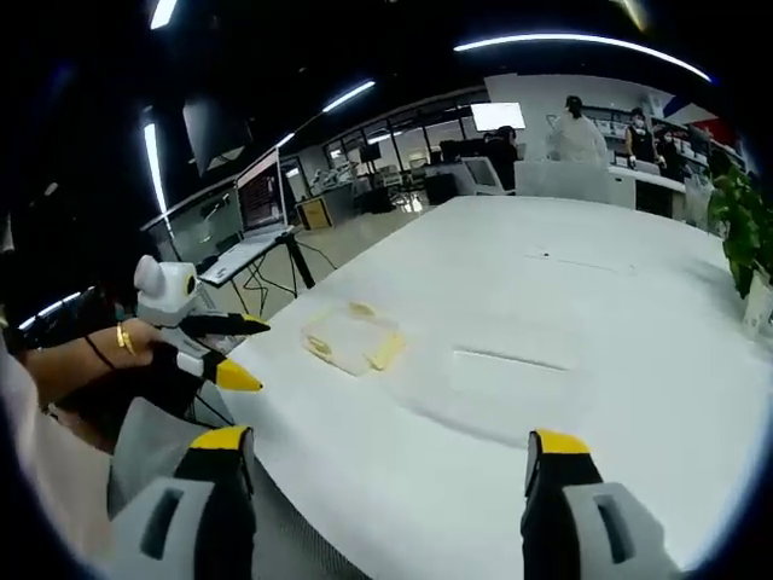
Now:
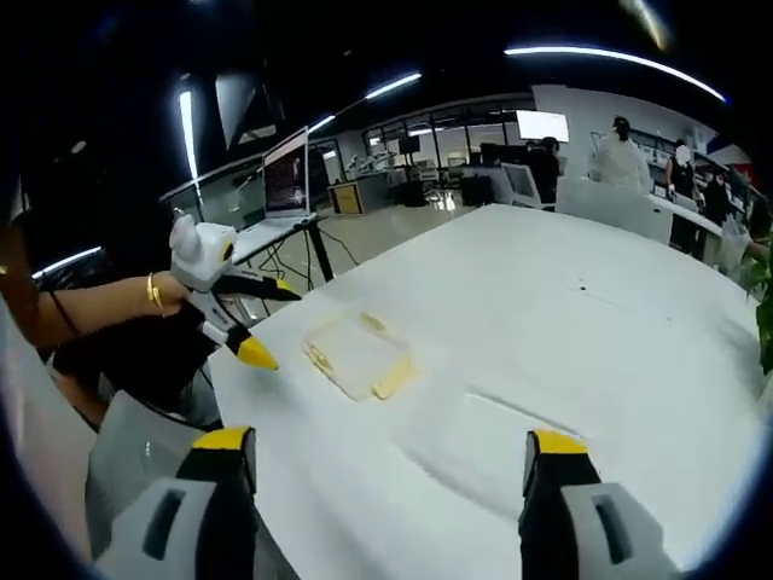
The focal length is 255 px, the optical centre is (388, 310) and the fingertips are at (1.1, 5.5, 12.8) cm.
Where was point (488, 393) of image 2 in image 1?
[473, 348]
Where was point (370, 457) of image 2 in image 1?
[378, 419]
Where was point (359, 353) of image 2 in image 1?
[353, 337]
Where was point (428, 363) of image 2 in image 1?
[415, 334]
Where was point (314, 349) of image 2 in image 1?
[313, 339]
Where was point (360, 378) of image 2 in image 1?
[358, 357]
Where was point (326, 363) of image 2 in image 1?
[326, 348]
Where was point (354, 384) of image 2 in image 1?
[352, 363]
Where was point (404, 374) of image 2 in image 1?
[396, 347]
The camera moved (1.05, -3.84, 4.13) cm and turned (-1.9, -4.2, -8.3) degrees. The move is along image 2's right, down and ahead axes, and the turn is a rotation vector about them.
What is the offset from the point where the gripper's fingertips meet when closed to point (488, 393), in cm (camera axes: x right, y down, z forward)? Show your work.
Same point in image 1: (473, 348)
Lens distortion: too large to triangulate
Depth ≈ 26.3 cm
Right of the camera ≈ 11.4 cm
Down from the camera ≈ 9.4 cm
Offset = (right, down, depth) - fingertips = (11.4, 9.4, 26.3) - (1.1, 5.5, 12.8) = (10.3, 3.9, 13.5) cm
If I closed now, would that point be between the fingertips? no
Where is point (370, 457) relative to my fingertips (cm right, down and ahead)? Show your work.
Same point in image 1: (378, 419)
Lens distortion: too large to triangulate
Depth ≈ 22.7 cm
Right of the camera ≈ -1.8 cm
Down from the camera ≈ 14.9 cm
Offset = (right, down, depth) - fingertips = (-1.8, 14.9, 22.7) - (1.1, 5.5, 12.8) = (-2.9, 9.4, 9.9) cm
If I closed now, would that point be between the fingertips? no
